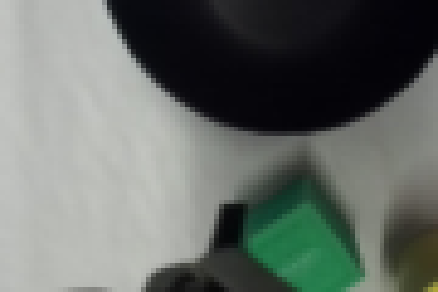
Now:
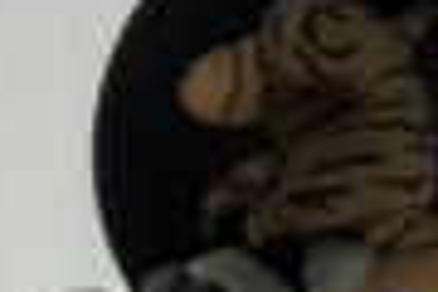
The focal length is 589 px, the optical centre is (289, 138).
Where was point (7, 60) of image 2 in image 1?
out of view
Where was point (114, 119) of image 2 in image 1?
out of view
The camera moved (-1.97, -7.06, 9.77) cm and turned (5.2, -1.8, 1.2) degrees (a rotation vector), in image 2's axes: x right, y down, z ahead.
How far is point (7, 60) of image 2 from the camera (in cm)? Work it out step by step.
Match in image 1: out of view, so can't triangulate
Depth ~ 24.8 cm
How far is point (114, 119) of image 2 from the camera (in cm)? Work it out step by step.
Match in image 1: out of view, so can't triangulate
Depth ~ 19.1 cm
